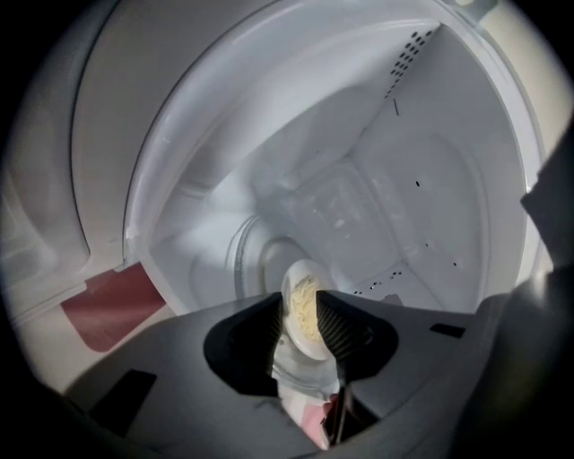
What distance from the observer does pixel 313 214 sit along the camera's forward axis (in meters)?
0.29

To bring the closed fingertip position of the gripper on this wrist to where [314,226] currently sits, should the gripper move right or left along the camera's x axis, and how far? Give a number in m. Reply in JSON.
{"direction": "right", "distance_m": 0.035}

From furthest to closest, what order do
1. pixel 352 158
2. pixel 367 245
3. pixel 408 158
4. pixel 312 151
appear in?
pixel 367 245
pixel 352 158
pixel 312 151
pixel 408 158

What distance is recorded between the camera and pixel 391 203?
8.18 inches

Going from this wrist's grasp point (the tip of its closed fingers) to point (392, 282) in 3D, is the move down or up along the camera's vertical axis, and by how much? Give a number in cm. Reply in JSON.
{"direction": "down", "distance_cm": 7.4}

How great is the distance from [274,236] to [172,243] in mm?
133

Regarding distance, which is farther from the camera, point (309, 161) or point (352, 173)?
point (352, 173)

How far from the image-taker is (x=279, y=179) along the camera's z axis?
0.681 ft

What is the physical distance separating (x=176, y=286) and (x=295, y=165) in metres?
0.20

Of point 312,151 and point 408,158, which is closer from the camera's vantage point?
point 408,158

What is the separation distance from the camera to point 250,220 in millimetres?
155

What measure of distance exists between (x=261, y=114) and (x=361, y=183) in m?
0.26

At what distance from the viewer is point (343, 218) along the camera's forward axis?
10.86 inches

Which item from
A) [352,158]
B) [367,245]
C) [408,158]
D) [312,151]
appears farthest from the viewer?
[367,245]

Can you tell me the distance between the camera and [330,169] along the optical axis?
0.826 feet

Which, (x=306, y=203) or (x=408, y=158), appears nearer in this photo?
(x=408, y=158)

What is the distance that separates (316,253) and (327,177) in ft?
0.56

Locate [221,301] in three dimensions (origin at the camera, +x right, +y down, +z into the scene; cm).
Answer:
(-5.4, 5.6, 8.4)

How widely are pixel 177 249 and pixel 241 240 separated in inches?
2.36

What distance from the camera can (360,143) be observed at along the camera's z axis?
0.544ft

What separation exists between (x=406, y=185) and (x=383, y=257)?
7.60 inches

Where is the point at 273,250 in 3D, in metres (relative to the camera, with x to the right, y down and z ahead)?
(-0.027, 0.033, 0.173)

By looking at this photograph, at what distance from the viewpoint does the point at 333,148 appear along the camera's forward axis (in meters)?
0.19

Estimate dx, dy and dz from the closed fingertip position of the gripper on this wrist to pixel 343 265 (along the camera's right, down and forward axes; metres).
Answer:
(0.108, 0.043, 0.192)

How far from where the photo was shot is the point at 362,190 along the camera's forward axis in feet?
0.82

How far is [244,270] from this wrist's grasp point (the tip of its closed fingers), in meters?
0.05

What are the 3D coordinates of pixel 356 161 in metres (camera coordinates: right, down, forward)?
(0.115, -0.119, 0.226)
